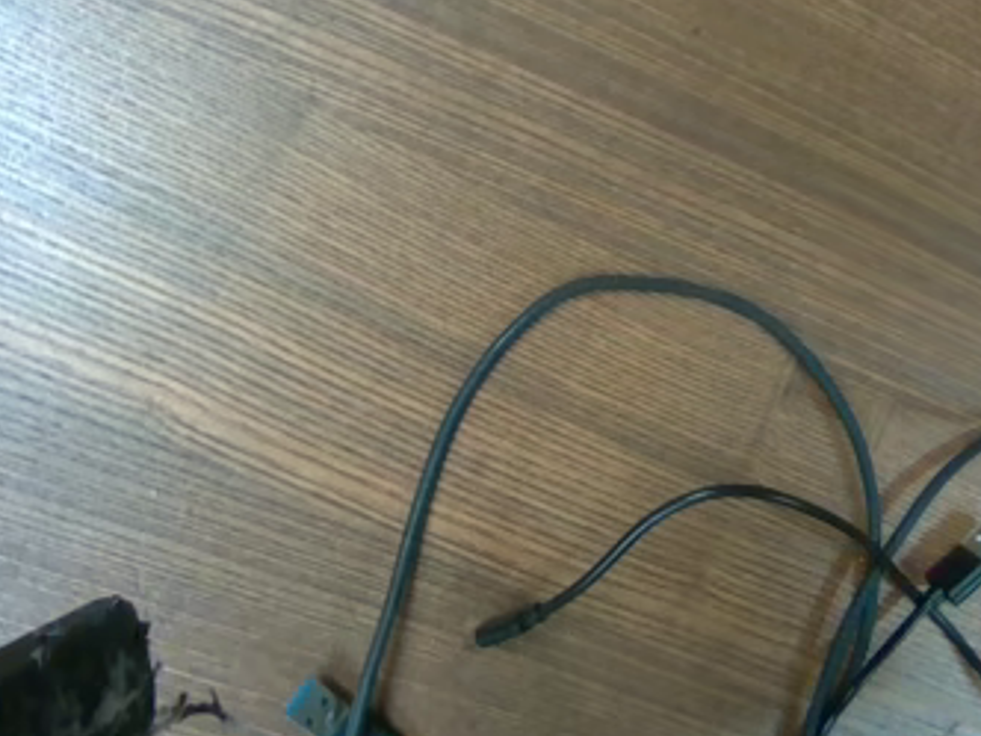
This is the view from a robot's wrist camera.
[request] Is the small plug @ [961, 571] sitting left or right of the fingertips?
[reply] That's right.
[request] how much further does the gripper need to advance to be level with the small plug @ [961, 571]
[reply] 176 millimeters along the approach axis.
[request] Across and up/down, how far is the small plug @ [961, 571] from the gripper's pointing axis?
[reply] It's 113 millimeters right and 140 millimeters down in the gripper's frame.
